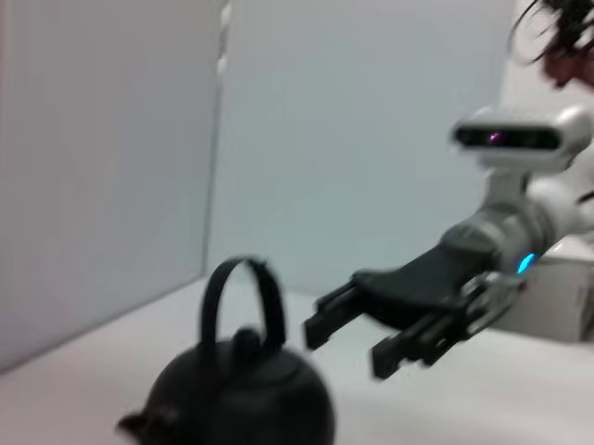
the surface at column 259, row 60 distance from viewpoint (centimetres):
83
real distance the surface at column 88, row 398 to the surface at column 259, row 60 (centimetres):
54
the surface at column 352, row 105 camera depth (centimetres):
80
